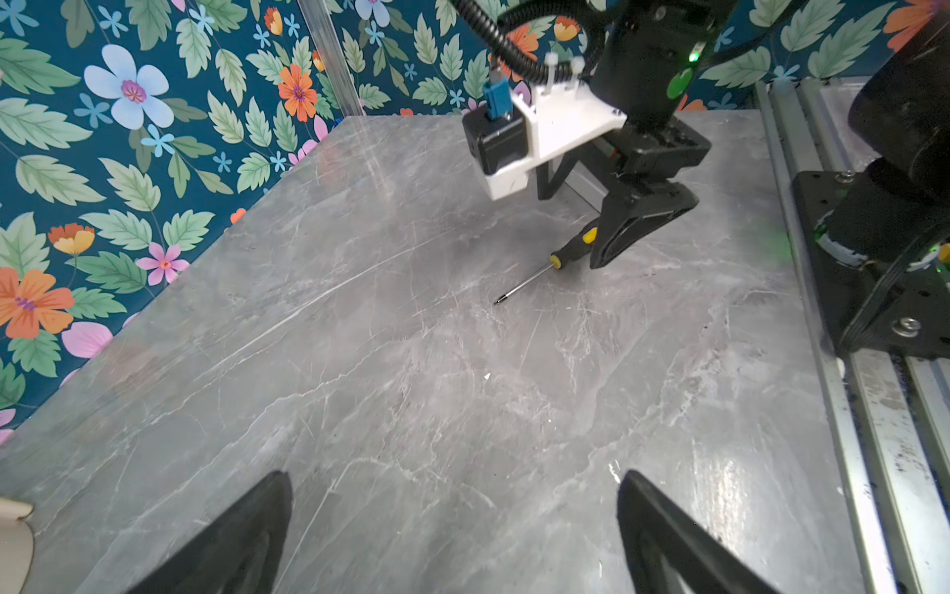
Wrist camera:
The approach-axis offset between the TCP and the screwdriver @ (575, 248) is 26cm.
